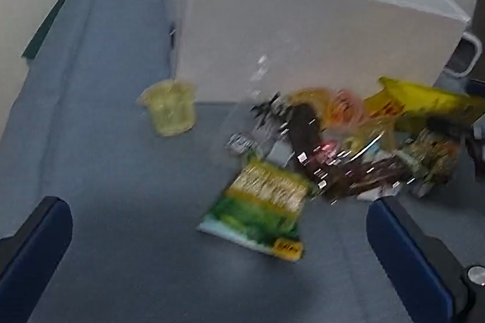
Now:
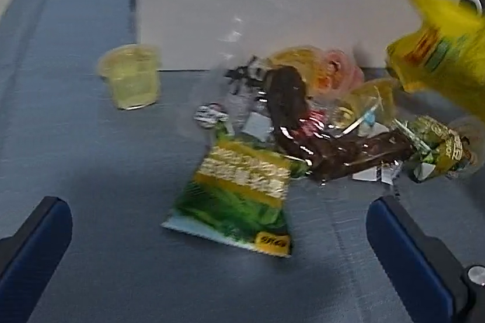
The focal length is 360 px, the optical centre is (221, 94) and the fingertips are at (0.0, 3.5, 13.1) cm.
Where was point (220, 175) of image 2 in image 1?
[249, 190]
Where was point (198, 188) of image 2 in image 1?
[230, 199]
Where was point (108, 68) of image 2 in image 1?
[150, 99]
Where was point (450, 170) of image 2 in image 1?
[444, 183]
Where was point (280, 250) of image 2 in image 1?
[294, 255]
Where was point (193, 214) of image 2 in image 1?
[224, 220]
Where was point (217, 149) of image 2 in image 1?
[248, 169]
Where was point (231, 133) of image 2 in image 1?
[260, 157]
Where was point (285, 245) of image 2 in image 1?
[298, 250]
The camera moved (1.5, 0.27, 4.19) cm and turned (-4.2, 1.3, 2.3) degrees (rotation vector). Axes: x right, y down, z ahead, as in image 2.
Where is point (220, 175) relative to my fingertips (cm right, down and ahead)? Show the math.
In image 1: (249, 190)
Lens distortion: small
Corrected for the turn = (249, 190) rotated by (4.2, -1.3, -2.3) degrees = (244, 161)
Disparity in x = 244 - 220 = 24 px
Pixels from centre = 244 - 221 = 23 px
Depth = (focal length · move right - pixels from centre · move ahead) / disparity = (360 · 1.5 - 23 · 4.19) / 24 = (540 - 96.37) / 24 = 443.63 / 24 = 18.5 cm
Right of the camera = (x - centre x) · depth / focal length = (220 - 221) · 18.5 / 360 = -0.1 cm
Down from the camera = (y - centre y) · depth / focal length = (175 - 94) · 18.5 / 360 = 4.2 cm
Offset = (right, down, depth) - fingertips = (-0.1, 4.2, 18.5) - (0.0, 3.5, 13.1) = (-0.1, 0.7, 5.4) cm
Between the fingers? no
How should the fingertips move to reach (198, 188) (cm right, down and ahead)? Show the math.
In image 1: (230, 199)
Lens distortion: small
Corrected for the turn = (230, 199) rotated by (4.2, -1.3, -2.3) degrees = (225, 171)
Disparity in x = 225 - 198 = 27 px
Pixels from centre = 225 - 221 = 4 px
Depth = (focal length · move right - pixels from centre · move ahead) / disparity = (360 · 1.5 - 4 · 4.19) / 27 = (540 - 16.76) / 27 = 523.24 / 27 = 19.4 cm
Right of the camera = (x - centre x) · depth / focal length = (198 - 221) · 19.4 / 360 = -1.2 cm
Down from the camera = (y - centre y) · depth / focal length = (188 - 94) · 19.4 / 360 = 5.1 cm
Offset = (right, down, depth) - fingertips = (-1.2, 5.1, 19.4) - (0.0, 3.5, 13.1) = (-1.2, 1.6, 6.3) cm
Between the fingers? no
